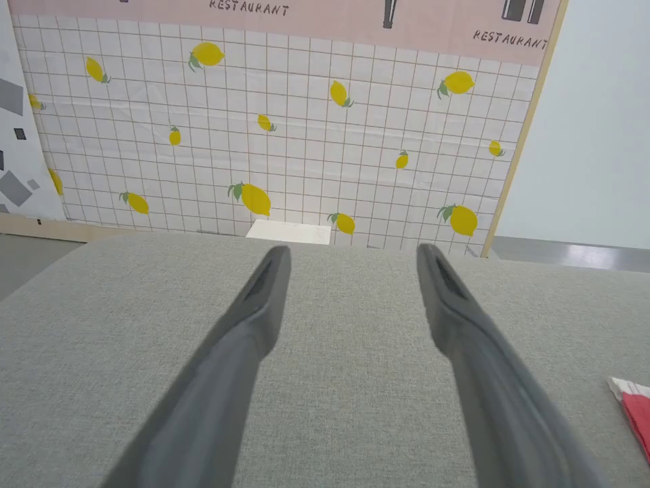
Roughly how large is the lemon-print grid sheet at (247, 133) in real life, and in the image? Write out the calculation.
Actual span ≈ 124.3 cm
Endpoints: (35, 117), (512, 155)
Span in the image = √((512 - 35)² + (155 - 117)²) = 479 px
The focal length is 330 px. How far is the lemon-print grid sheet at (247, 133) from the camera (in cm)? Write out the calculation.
Depth = focal length × actual span / span in the image = 330 × 124.3 / 479 = 85.6 cm
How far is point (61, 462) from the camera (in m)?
0.181
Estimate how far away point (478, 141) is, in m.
0.840
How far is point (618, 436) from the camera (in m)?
0.217
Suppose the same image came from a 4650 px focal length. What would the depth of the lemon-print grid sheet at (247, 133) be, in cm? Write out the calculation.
Depth = focal length × actual span / span in the image = 4650 × 124.3 / 479 = 1206.7 cm
